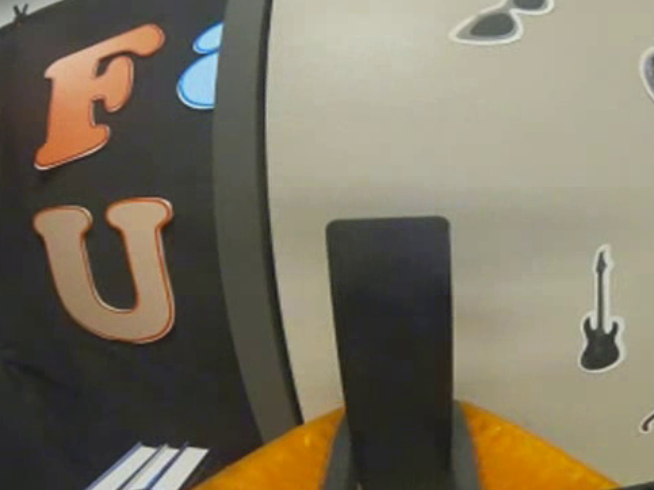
In camera coordinates, the white cabinet door at pixel column 554, row 201 has a depth of 15.2 centimeters.
The depth at the spot at pixel column 585, row 367 is 15.9 centimeters.
In camera coordinates, the black vertical bar handle at pixel column 389, row 349 has a depth of 11.5 centimeters.
In this image, the depth of the spot at pixel column 351, row 118 is roughly 15.3 centimeters.
Seen from the camera, the spot at pixel column 348, row 100 lies at a depth of 15.3 centimeters.
